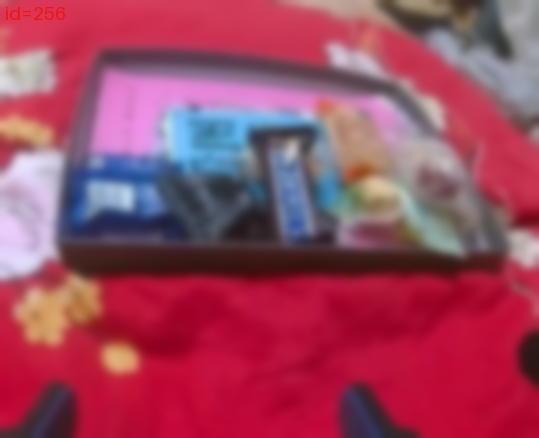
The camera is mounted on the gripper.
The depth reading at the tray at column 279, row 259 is 0.213 meters.
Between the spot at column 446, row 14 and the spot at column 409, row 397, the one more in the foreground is the spot at column 409, row 397.
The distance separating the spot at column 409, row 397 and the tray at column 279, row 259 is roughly 0.106 meters.
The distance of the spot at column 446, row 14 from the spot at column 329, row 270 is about 1.814 meters.
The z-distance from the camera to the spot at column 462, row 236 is 0.260 meters.
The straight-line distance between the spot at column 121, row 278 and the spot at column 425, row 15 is 1.813 meters.
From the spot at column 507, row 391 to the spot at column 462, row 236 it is 0.107 meters.
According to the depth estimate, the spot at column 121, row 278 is 0.192 meters from the camera.
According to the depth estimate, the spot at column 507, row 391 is 0.217 meters from the camera.
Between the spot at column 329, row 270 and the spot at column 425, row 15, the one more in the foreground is the spot at column 329, row 270.
